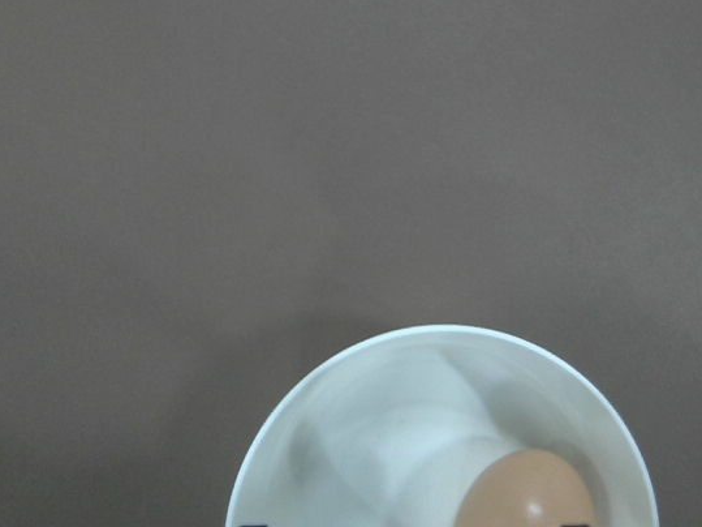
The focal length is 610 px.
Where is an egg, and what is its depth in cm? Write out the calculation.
Location: (530, 488)
Edge pixels: (469, 487), (586, 487)
Size in pixels = 586 − 469 = 117 px
Actual size ≈ 3.4 cm
Depth = focal length × actual size / size in pixels = 610 × 3.4 / 117 = 17.7 cm
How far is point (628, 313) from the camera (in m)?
0.22
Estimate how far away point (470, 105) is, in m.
0.22
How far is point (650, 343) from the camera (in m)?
0.22
